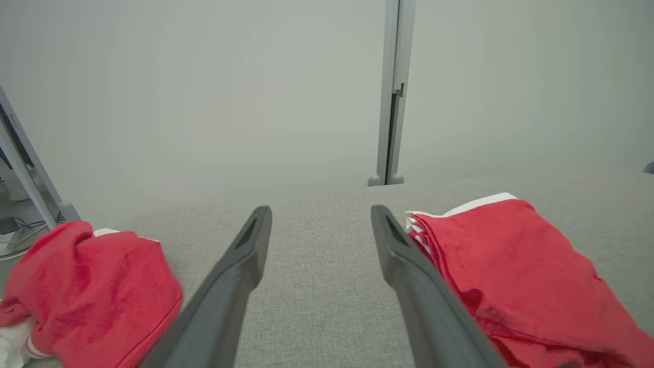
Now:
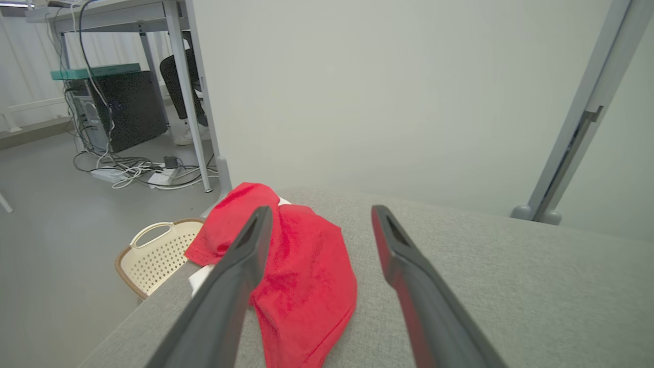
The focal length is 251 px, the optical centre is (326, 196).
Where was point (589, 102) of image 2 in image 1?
[394, 83]
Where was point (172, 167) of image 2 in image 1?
[11, 231]
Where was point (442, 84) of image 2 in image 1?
[276, 85]
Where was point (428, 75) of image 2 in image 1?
[262, 78]
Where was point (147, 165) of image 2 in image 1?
out of view
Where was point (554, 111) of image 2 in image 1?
[371, 93]
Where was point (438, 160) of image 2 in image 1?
[296, 154]
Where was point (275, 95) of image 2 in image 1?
[109, 121]
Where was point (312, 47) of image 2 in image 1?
[136, 64]
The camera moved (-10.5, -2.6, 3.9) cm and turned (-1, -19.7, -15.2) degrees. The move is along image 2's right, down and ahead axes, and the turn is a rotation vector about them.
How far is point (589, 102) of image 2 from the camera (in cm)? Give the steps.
Match in image 1: (394, 83)
Lens distortion: too large to triangulate
Depth by eye ≈ 51.0 cm
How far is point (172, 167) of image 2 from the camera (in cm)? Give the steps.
Match in image 1: (11, 231)
Lens distortion: too large to triangulate
Depth by eye ≈ 137.1 cm
